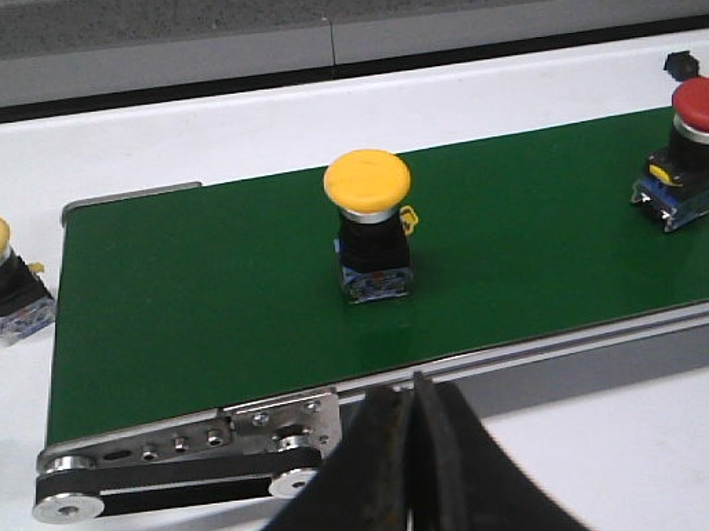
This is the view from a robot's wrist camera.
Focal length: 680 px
After rotating the image a quarter turn to the left, would the green conveyor belt at column 203, row 301 sit above or below the yellow button at column 366, row 181? below
If the picture were mirrored vertically, on which side of the yellow button at column 366, row 181 would the green conveyor belt at column 203, row 301 show up, left or right? left
If you crop this photo from the bottom edge upward, is the green conveyor belt at column 203, row 301 the last of the two to be cut away, compared with the yellow button at column 366, row 181? no
